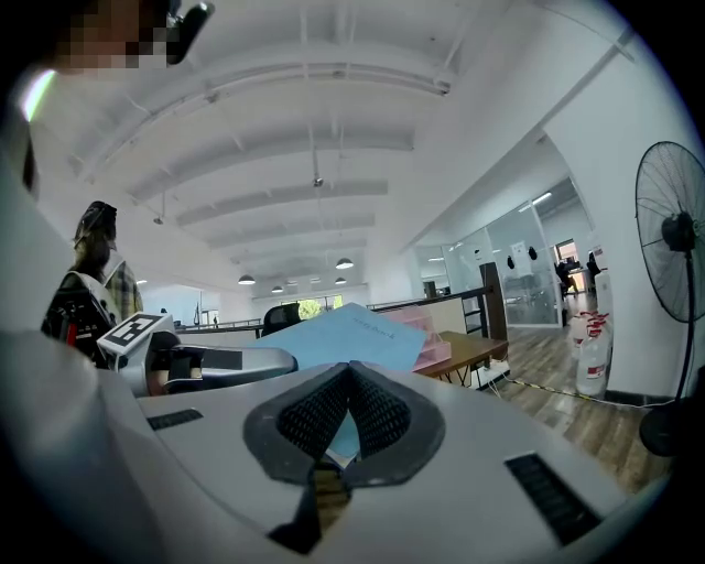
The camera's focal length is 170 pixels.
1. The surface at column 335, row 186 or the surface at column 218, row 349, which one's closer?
The surface at column 218, row 349.
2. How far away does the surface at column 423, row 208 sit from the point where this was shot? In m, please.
It's roughly 2.6 m from the lens.
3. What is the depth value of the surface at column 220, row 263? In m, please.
4.8 m from the camera.
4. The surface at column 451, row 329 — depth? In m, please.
1.3 m or so.
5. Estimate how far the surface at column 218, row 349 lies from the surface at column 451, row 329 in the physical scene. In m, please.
Around 1.6 m.
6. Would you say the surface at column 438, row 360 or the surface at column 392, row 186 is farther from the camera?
That would be the surface at column 392, row 186.
